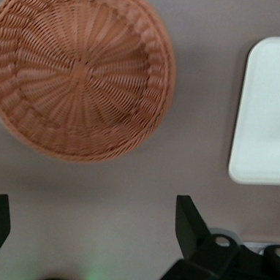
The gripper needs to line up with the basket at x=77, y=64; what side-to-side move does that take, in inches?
left: 1.9 inches

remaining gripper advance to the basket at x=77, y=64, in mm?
314 millimeters

